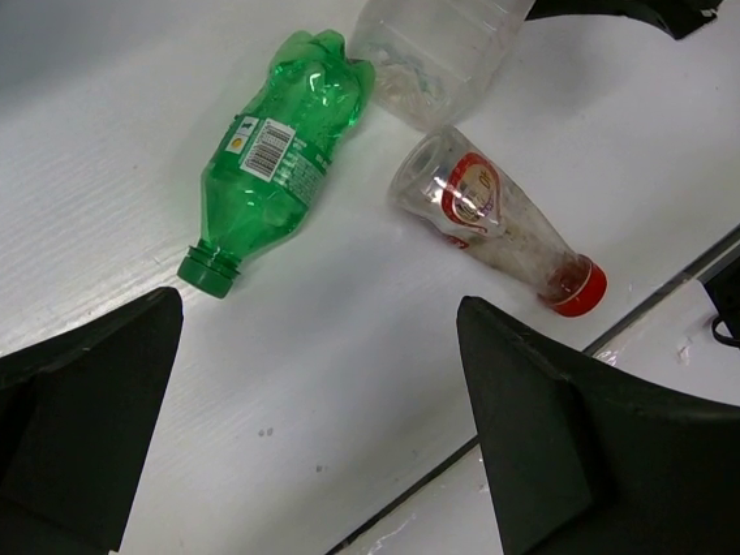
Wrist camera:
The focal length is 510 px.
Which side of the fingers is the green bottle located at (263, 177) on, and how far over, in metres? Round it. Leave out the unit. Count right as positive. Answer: -0.03
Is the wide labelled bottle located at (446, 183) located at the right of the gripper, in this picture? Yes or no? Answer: Yes
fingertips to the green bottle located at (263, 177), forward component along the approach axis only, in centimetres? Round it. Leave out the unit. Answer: 11
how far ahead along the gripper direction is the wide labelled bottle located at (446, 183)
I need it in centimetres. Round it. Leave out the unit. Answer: 12
